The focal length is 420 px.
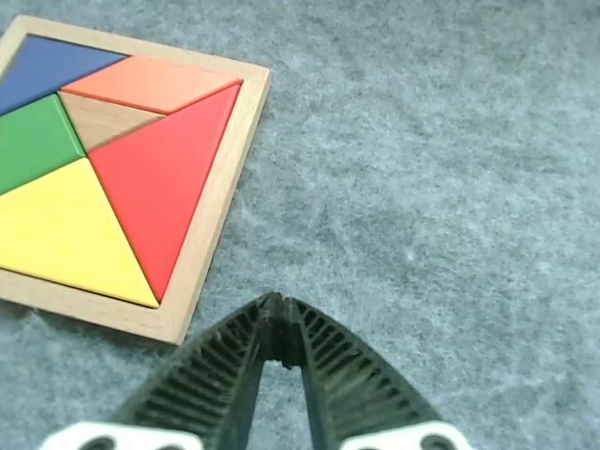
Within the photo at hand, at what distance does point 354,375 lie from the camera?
0.09 metres

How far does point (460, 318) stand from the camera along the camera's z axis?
15.6cm

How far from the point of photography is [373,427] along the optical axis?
77 millimetres

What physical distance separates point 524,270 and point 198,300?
124 millimetres

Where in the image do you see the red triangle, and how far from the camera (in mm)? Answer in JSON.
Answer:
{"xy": [154, 179], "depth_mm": 163}

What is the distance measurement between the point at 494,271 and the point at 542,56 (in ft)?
0.38

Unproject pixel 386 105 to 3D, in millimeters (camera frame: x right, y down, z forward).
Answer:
(34, -54, 190)

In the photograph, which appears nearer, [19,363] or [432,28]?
[19,363]

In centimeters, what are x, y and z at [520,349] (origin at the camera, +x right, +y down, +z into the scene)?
(7.6, 4.5, 15.3)

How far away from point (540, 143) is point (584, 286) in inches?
2.50

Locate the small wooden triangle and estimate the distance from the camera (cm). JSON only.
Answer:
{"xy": [97, 121], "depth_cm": 17.0}

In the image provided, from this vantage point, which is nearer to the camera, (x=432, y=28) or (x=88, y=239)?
(x=88, y=239)

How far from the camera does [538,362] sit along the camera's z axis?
151 millimetres

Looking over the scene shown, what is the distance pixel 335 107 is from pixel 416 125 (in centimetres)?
3.7

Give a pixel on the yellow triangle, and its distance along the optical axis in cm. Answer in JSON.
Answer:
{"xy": [67, 235], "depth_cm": 15.3}

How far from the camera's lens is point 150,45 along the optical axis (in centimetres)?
18.7

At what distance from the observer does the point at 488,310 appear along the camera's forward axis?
158mm

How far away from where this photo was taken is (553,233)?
169 millimetres

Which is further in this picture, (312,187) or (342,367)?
(312,187)

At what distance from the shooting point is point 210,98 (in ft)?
0.58
